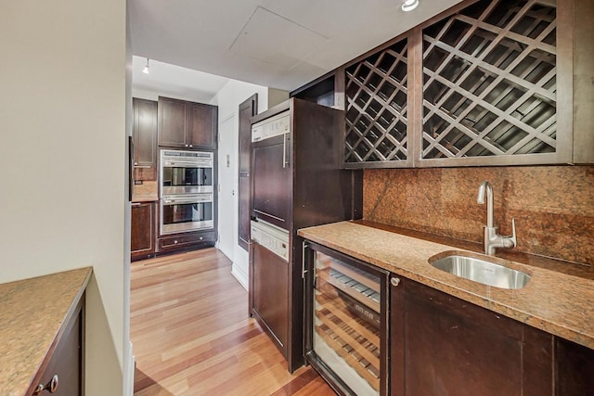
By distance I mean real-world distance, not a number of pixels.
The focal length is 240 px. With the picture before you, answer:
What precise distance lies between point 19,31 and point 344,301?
2.05 meters

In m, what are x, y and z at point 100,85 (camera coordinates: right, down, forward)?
(-0.92, -0.53, 1.15)

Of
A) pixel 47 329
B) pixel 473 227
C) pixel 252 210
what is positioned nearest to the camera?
pixel 47 329

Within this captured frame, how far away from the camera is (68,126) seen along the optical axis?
1.10 m

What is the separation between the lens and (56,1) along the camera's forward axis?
41.7 inches

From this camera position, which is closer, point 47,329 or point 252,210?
point 47,329

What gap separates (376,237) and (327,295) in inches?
20.5

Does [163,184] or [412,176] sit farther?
[163,184]

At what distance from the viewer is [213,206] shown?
4523 millimetres

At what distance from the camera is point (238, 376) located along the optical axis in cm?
168

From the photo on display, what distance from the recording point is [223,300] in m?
2.69

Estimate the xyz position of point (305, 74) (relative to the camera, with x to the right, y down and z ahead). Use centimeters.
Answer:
(8, -109, 216)

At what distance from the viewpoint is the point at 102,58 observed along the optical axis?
3.76ft

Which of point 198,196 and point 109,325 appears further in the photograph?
point 198,196

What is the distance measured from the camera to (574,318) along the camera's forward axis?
72 cm

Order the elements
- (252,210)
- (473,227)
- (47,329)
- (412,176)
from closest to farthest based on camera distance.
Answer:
1. (47,329)
2. (473,227)
3. (412,176)
4. (252,210)

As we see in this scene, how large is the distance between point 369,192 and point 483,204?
2.68 ft

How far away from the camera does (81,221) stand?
3.72 ft

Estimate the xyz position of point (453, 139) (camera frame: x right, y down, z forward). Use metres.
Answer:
(0.91, -0.34, 1.43)

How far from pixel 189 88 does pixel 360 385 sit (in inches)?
177

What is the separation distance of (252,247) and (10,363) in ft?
5.63

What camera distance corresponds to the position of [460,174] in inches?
61.3

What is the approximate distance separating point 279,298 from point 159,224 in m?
2.97
